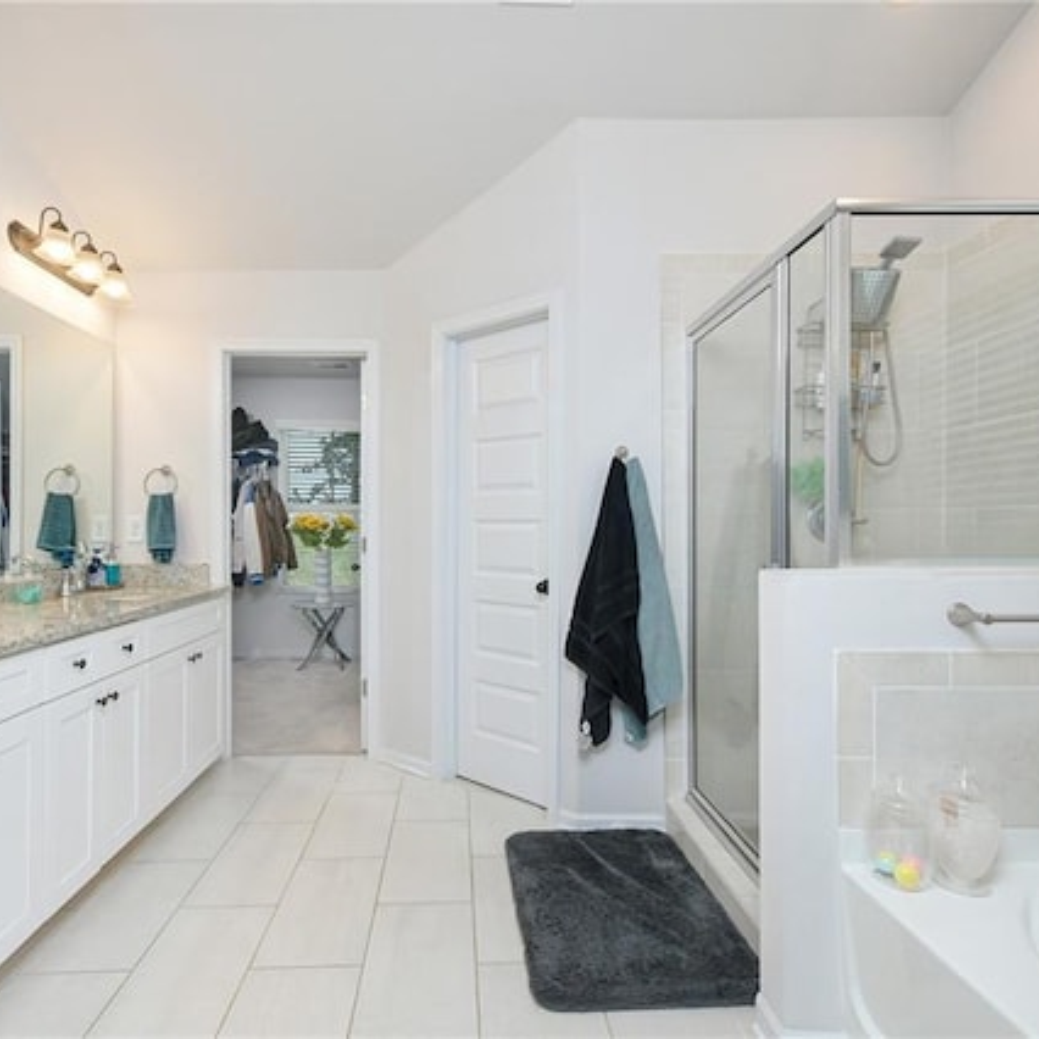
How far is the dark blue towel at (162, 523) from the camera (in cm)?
331.2
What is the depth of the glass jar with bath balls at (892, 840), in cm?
141.5
